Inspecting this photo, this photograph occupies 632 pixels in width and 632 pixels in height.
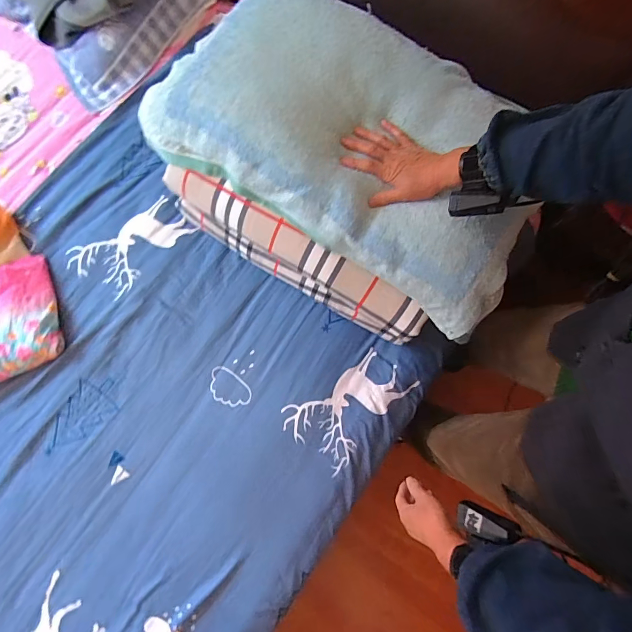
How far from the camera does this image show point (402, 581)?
4.331 ft

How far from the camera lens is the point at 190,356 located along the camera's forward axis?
0.852m

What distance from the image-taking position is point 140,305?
858 millimetres

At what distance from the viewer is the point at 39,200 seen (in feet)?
2.907

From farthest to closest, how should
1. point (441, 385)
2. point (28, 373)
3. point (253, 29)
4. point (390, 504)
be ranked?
point (390, 504) > point (441, 385) > point (28, 373) > point (253, 29)

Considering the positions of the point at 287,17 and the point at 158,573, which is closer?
the point at 287,17

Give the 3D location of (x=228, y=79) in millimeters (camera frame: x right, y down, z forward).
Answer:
(-139, -375, 587)

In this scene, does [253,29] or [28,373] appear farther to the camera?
[28,373]

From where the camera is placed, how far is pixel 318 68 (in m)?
0.599

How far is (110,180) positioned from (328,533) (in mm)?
944

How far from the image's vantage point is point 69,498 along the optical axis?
0.800m

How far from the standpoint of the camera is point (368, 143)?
0.625 metres

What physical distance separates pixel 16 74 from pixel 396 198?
3.528 feet

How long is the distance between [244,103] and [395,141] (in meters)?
0.250

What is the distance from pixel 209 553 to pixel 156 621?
154mm

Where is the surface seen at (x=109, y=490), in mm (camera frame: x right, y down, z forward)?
(-430, 362, 804)

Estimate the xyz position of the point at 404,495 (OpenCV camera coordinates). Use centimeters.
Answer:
(15.0, 30.3, 67.2)

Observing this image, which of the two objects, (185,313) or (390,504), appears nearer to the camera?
(185,313)

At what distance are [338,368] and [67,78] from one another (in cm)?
102.4

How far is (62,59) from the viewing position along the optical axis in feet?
3.096

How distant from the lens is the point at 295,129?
58.7 centimetres

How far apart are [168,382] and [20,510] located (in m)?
0.387

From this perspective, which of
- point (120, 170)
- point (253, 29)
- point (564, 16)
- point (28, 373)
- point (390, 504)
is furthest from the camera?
point (390, 504)
